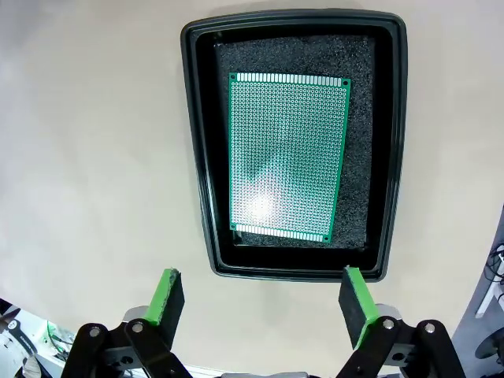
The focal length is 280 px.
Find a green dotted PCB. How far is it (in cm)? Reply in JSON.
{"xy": [287, 156], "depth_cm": 19.6}
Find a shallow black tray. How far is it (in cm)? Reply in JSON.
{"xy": [202, 157], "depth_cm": 19.3}
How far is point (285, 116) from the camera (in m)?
0.185
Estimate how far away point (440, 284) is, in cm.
22.6
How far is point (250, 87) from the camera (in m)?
0.183
